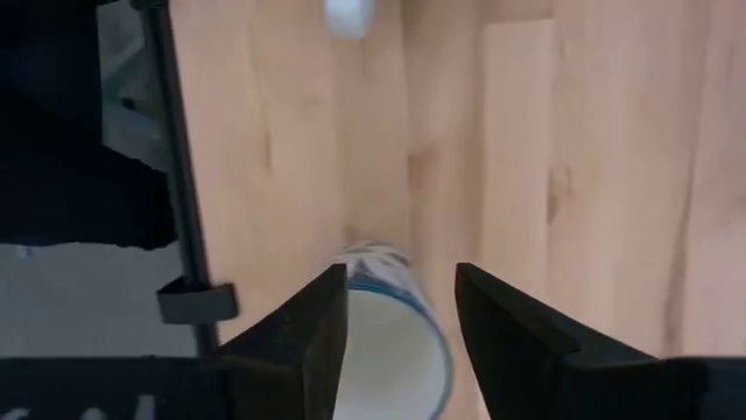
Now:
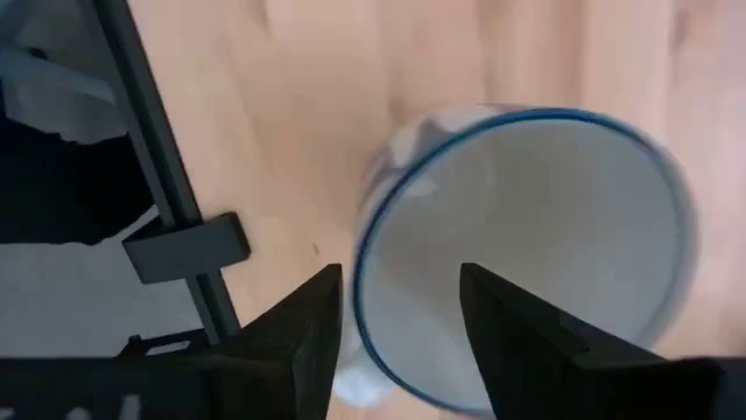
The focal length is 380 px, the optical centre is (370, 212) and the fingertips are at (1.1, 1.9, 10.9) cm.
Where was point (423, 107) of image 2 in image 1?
[368, 235]
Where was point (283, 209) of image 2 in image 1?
[265, 287]
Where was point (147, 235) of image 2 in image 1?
[174, 291]
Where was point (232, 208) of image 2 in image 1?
[231, 280]
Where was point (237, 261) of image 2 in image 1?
[228, 319]
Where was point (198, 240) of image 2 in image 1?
[206, 300]
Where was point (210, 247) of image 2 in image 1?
[212, 306]
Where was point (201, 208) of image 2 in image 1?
[210, 276]
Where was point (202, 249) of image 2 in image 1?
[207, 306]
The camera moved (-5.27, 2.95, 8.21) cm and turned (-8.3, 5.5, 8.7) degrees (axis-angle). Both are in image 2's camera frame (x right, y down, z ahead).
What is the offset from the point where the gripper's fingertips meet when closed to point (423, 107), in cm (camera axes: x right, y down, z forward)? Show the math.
In image 1: (368, 235)
Lens distortion: small
With the camera's turn undone = (368, 235) rotated by (8.3, -5.5, -8.7) degrees = (331, 183)
Disparity in x = 331 − 423 = -92 px
Pixels from centre = 331 − 370 = -39 px
Depth = (focal length × move right − pixels from centre × move ahead) ÷ disparity = (380 × (-5.27) − (-39) × 8.21) ÷ (-92) = (-2002.6 − (-320.19)) ÷ (-92) = -1682.41 ÷ (-92) = 18.3 cm
Right of the camera = (x − centre x) × depth ÷ focal length = (423 − 370) × 18.3 ÷ 380 = 2.6 cm
Down from the camera = (y − centre y) × depth ÷ focal length = (107 − 212) × 18.3 ÷ 380 = -5.1 cm
Offset = (right, down, depth) − fingertips = (2.6, -5.1, 18.3) − (1.1, 1.9, 10.9) = (1.5, -7.0, 7.4) cm
Between the fingers? no
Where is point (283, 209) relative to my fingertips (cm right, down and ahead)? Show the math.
In image 1: (265, 287)
Lens distortion: small
With the camera's turn undone = (265, 287) rotated by (8.3, -5.5, -8.7) degrees = (236, 250)
Disparity in x = 236 − 283 = -47 px
Pixels from centre = 236 − 370 = -134 px
Depth = (focal length × move right − pixels from centre × move ahead) ÷ disparity = (380 × (-5.27) − (-134) × 8.21) ÷ (-47) = (-2002.6 − (-1100.14)) ÷ (-47) = -902.46 ÷ (-47) = 19.2 cm
Right of the camera = (x − centre x) × depth ÷ focal length = (283 − 370) × 19.2 ÷ 380 = -4.4 cm
Down from the camera = (y − centre y) × depth ÷ focal length = (209 − 212) × 19.2 ÷ 380 = -0.2 cm
Offset = (right, down, depth) − fingertips = (-4.4, -0.2, 19.2) − (1.1, 1.9, 10.9) = (-5.5, -2.1, 8.3) cm
Between the fingers? no
